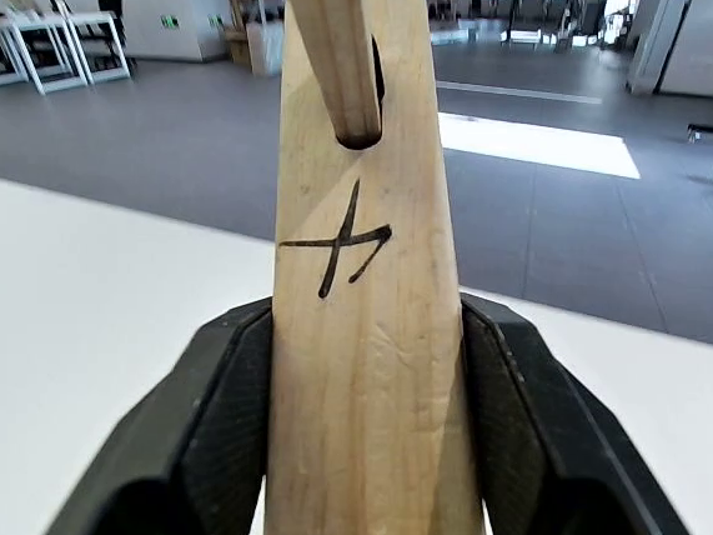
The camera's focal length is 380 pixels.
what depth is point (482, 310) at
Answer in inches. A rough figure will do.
I'd say 3 inches.

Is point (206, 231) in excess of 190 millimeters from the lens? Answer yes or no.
yes

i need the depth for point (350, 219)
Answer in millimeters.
Somewhere near 91 millimeters.

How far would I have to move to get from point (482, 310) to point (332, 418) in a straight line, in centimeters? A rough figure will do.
Approximately 4 centimeters.

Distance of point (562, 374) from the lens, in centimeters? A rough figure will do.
It's about 6 centimeters away.

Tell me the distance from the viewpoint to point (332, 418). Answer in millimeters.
Roughly 77 millimeters.

